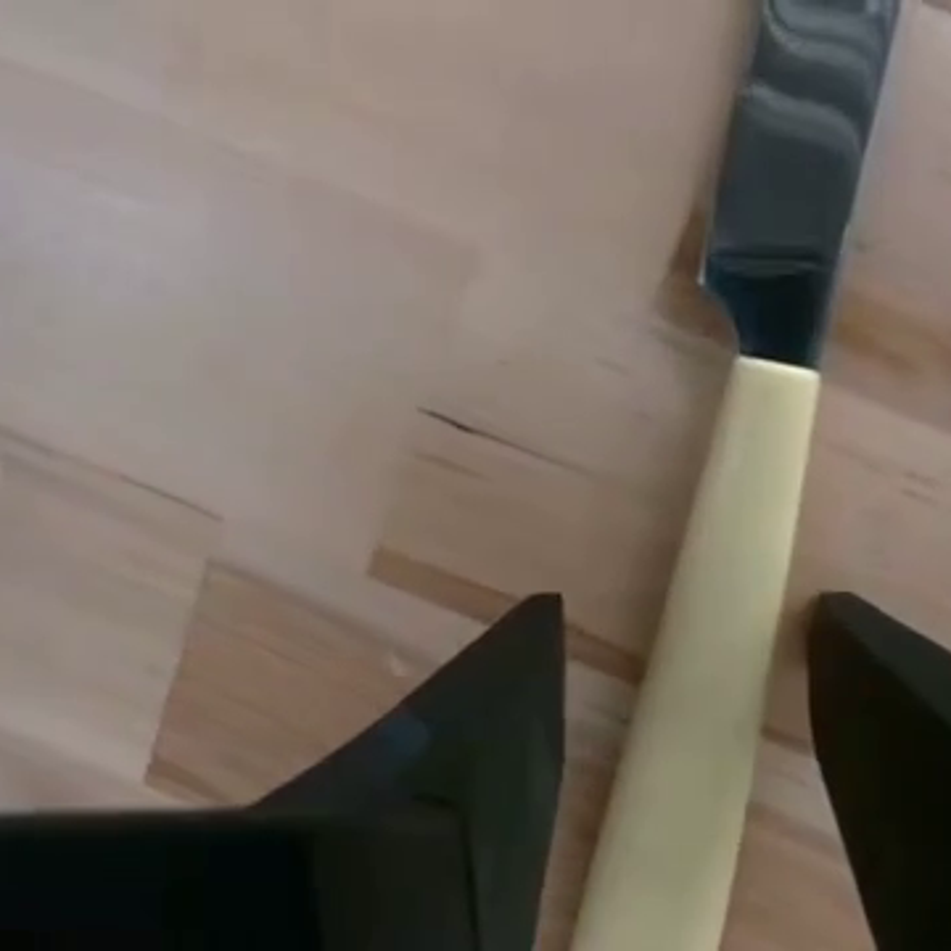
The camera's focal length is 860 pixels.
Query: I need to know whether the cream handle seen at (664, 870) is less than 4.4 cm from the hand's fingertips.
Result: yes
